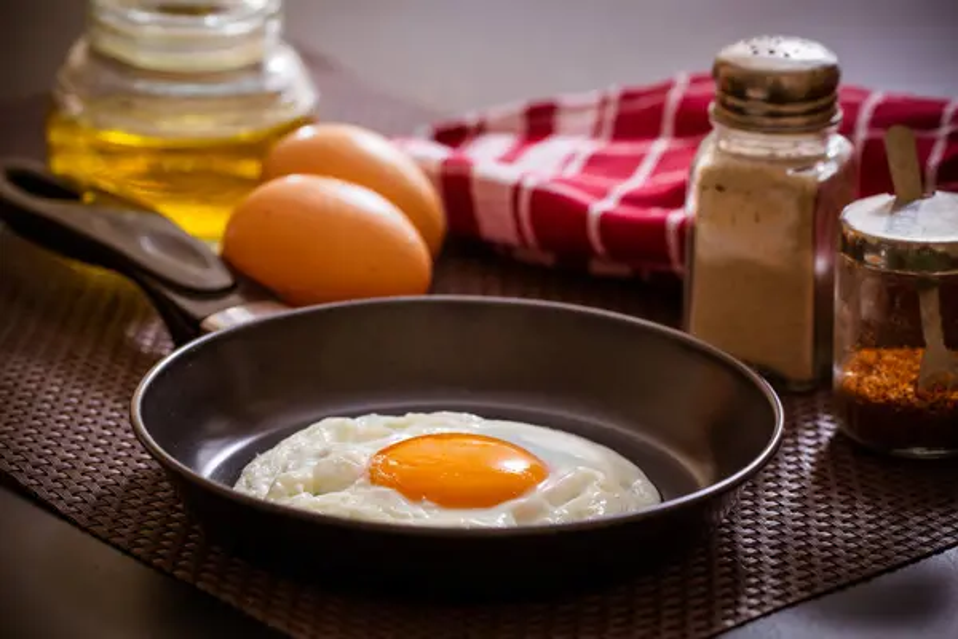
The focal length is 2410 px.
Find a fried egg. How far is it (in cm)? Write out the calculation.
Pixel: (446, 473)
Edges: (248, 464), (653, 486)
Apparent span = sqrt((653 - 248)^2 + (486 - 464)^2) = 406 px
True span: about 9.4 cm
Distance = focal length * true span / apparent span = 2410 * 9.4 / 406 = 55.8 cm
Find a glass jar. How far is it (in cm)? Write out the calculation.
Pixel: (768, 210)
Edges: (762, 373), (778, 37)
Apparent span = sqrt((778 - 762)^2 + (373 - 37)^2) = 336 px
True span: about 8.8 cm
Distance = focal length * true span / apparent span = 2410 * 8.8 / 336 = 63.1 cm
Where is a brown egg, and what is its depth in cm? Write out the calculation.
Pixel: (326, 242)
Edges: (227, 226), (431, 261)
Apparent span = sqrt((431 - 227)^2 + (261 - 226)^2) = 207 px
True span: about 5.7 cm
Distance = focal length * true span / apparent span = 2410 * 5.7 / 207 = 66.4 cm
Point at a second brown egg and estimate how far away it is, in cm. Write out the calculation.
Pixel: (363, 171)
Edges: (286, 136), (444, 211)
Apparent span = sqrt((444 - 286)^2 + (211 - 136)^2) = 175 px
True span: about 5.1 cm
Distance = focal length * true span / apparent span = 2410 * 5.1 / 175 = 70.2 cm
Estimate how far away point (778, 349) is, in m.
0.637
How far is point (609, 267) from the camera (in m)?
0.712
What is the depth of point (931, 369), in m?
0.585
